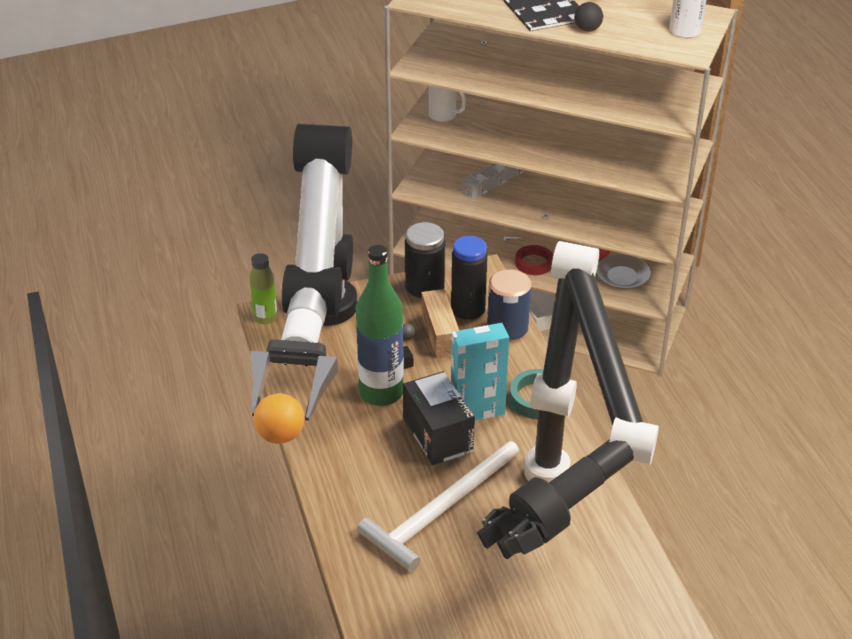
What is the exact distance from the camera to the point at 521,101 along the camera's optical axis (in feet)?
10.73

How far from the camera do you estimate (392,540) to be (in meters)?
2.05

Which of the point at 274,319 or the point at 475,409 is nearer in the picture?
the point at 475,409

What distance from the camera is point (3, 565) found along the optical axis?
3.14 meters

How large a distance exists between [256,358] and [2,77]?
3.03m

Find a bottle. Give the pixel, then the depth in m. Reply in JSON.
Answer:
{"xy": [263, 290], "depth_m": 2.416}

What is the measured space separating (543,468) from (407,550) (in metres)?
0.27

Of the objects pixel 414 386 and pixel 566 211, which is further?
pixel 566 211

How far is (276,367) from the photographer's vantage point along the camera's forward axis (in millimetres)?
2380

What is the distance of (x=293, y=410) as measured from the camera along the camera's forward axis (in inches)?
80.77

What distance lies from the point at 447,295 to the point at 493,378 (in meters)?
0.34

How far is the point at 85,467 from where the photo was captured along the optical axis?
3.38m

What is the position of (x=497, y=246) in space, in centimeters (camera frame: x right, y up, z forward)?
(19.5, 20.0, 374.5)

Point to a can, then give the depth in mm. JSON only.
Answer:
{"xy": [509, 302], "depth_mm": 2370}

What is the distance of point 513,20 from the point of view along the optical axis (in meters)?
3.19

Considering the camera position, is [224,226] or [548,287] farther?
[224,226]

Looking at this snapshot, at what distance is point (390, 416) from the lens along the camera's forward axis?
228.9 cm

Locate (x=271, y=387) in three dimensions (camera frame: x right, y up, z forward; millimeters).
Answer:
(-265, -116, 2342)

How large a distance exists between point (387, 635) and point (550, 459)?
0.39 meters
